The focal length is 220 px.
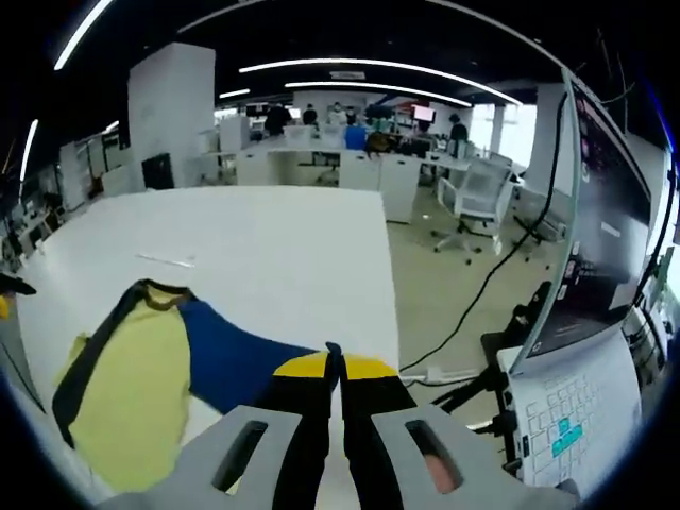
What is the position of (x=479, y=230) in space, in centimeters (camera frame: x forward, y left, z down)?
(227.7, -169.2, -30.2)

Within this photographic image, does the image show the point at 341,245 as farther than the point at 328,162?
No

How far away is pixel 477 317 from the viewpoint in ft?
4.355

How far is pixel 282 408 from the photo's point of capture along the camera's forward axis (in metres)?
0.062

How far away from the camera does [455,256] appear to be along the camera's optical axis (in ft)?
6.368

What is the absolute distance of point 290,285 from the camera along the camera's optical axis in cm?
43.2

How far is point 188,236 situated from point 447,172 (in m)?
3.615

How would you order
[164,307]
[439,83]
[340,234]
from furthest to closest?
[439,83]
[340,234]
[164,307]

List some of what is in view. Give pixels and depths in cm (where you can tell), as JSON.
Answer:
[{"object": "blue sleeve", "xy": [239, 355], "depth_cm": 29.0}, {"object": "office chair", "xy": [473, 202], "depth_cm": 157.4}, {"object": "white keyboard", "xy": [563, 425]}]

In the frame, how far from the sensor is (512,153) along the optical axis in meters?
3.334

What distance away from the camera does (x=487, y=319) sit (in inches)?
51.24

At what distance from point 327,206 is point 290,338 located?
20.93 inches

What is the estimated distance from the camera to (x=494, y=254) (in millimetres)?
2009

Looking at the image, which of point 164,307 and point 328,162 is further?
point 328,162

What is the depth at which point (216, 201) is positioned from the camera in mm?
820

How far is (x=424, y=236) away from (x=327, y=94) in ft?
16.056

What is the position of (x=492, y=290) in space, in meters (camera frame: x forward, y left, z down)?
(1.550, -1.305, 0.295)

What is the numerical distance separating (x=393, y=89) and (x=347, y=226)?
5.827m
